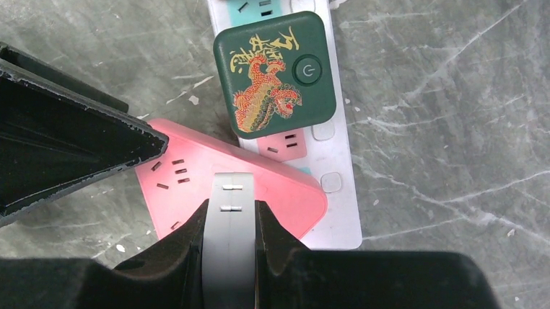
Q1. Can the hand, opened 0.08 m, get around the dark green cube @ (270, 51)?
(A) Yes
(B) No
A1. A

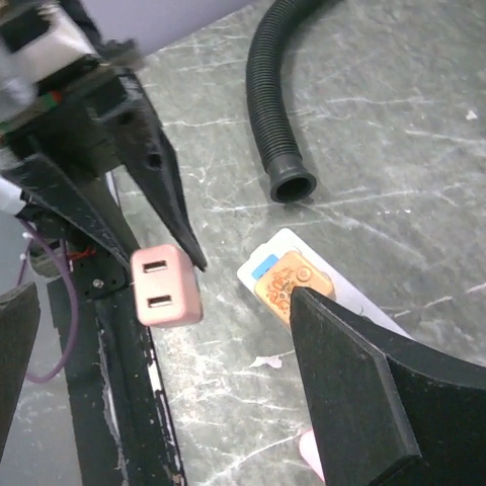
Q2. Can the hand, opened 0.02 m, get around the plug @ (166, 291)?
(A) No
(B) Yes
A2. A

